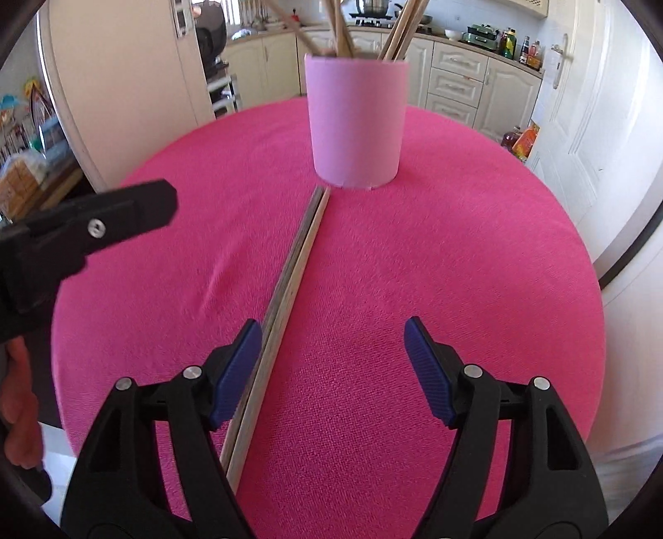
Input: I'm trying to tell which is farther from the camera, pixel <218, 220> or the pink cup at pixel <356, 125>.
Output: pixel <218, 220>
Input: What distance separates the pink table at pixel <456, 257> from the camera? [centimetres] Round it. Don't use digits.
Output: sixteen centimetres
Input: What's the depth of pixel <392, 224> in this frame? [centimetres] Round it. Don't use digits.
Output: eighteen centimetres
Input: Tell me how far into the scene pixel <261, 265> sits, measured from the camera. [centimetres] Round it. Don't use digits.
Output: sixteen centimetres
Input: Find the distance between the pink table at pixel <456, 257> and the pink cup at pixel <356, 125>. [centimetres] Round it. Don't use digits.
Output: eleven centimetres
